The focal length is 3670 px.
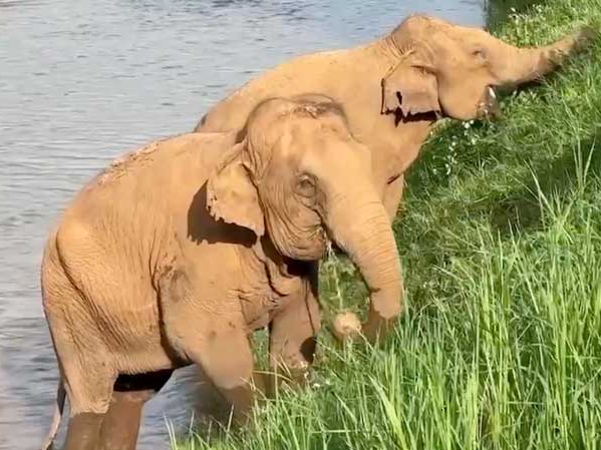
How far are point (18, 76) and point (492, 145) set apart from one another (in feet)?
54.8

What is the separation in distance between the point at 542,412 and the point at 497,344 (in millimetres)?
1070

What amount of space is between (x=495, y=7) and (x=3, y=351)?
54.5 feet

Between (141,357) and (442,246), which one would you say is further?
(442,246)

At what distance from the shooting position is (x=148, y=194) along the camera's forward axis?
12824mm

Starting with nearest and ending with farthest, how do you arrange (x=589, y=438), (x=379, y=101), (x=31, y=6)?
(x=589, y=438) → (x=379, y=101) → (x=31, y=6)

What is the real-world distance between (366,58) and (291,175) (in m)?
3.09

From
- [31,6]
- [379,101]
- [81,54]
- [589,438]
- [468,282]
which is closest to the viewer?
[589,438]

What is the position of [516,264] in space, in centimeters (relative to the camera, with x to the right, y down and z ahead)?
(63, 11, 1076)

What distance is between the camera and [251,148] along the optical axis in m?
12.1

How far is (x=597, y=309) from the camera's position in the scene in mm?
9250

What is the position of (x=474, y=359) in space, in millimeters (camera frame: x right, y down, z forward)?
(436, 337, 9208)

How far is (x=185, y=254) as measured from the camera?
1246 centimetres

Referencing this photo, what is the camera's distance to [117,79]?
3408 centimetres

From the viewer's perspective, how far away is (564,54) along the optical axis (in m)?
17.9

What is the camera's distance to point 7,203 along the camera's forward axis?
24.2 metres

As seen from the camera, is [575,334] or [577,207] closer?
[575,334]

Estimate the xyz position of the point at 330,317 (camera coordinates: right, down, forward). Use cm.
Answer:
(12, 36, 1420)

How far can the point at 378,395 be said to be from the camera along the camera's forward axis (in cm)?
882

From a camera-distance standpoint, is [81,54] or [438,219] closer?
[438,219]

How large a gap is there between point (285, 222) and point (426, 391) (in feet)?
11.2

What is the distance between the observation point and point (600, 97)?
16764 millimetres

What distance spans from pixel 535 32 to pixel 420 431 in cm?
1354
